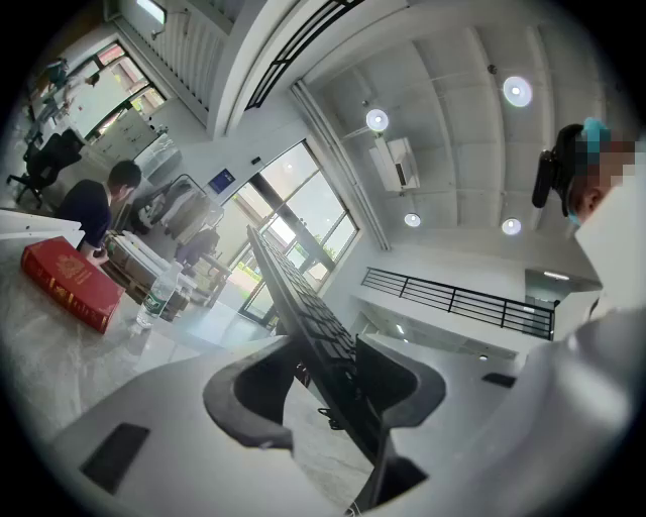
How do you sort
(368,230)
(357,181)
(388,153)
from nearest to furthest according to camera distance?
(388,153), (357,181), (368,230)

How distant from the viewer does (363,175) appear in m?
3.655

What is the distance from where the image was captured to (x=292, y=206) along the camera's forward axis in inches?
136.21

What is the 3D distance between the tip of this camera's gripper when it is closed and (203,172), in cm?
300.7

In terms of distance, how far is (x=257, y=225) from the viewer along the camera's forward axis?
309.7 cm

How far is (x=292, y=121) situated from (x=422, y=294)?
5.162m

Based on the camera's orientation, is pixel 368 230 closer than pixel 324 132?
No

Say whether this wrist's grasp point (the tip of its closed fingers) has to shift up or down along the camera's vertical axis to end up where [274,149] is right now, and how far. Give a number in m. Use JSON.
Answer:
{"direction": "up", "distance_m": 2.280}

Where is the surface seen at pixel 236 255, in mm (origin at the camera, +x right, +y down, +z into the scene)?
(-1807, -63, 2888)

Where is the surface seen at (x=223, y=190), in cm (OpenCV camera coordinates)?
(-171.6, -117.2, 219.1)

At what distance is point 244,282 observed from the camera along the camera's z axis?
284.4 cm

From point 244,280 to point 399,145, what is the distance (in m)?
4.243

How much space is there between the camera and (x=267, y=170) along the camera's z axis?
2959 millimetres

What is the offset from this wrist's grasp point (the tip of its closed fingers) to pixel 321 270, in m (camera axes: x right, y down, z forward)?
(-0.086, 0.241, 3.898)

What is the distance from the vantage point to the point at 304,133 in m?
2.993

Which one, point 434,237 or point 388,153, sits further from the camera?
point 434,237

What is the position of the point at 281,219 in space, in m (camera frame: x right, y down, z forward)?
(-0.992, -0.905, 3.359)

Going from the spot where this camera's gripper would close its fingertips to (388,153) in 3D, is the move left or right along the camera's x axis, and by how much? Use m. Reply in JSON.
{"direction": "right", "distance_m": 1.380}

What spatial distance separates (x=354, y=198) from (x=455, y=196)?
2595 millimetres

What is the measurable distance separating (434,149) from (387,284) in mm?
3518

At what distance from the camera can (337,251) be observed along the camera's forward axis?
437.5 centimetres

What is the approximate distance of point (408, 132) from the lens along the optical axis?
2522 mm

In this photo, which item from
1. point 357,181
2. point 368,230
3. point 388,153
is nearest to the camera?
point 388,153

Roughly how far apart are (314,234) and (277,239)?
101.2cm

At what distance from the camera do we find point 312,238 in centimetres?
380.5

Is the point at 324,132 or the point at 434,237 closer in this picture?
the point at 324,132

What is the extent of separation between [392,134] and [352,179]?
4.670 feet
